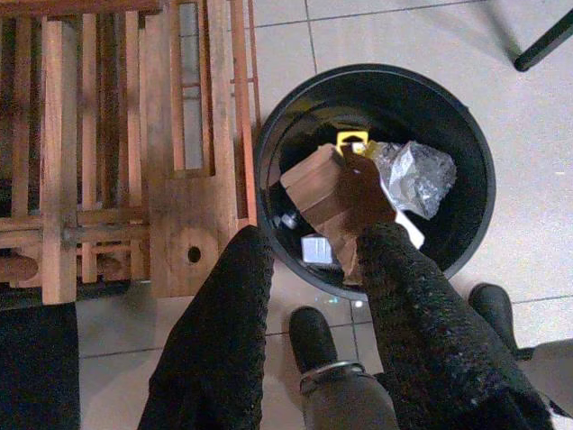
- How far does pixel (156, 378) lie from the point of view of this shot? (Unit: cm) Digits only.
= 6.2
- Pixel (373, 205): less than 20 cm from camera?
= No.
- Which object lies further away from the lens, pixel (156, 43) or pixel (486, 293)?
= pixel (486, 293)
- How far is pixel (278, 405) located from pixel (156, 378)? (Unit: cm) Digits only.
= 61.4
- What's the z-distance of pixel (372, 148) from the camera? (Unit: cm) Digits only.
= 51.6
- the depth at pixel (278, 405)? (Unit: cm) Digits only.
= 60.5
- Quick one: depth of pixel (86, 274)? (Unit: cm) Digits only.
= 41.9
